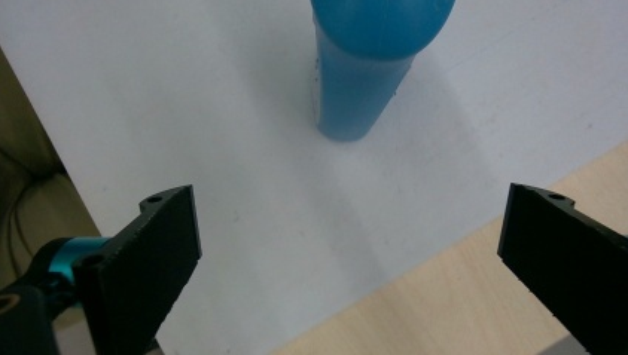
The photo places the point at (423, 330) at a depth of 25.7 cm.
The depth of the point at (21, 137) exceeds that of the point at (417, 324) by 15.2 cm.
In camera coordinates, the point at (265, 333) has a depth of 25.5 cm.
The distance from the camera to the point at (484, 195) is 26.3 cm.
